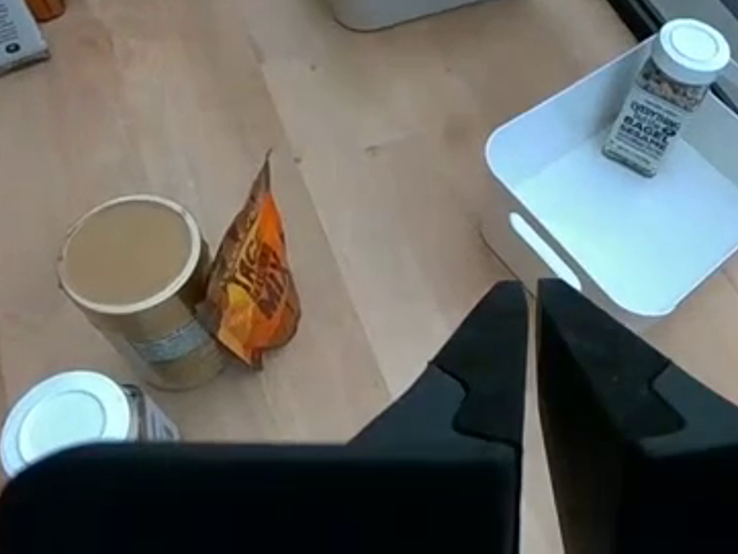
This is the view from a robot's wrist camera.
Which side of the jar, left or right from the camera's view, can a gripper come in from sideways with no risk of bumping the pouch? Answer: Left.
Turned a quarter turn counterclockwise, would the pouch sit above the jar in the picture? Answer: Yes.
If the image is read out row by row starting from the top, is the jar reached after the pouch? Answer: Yes.
If objects in the photo were listed from top to bottom, which of the jar or the pouch would come later? Answer: The jar.
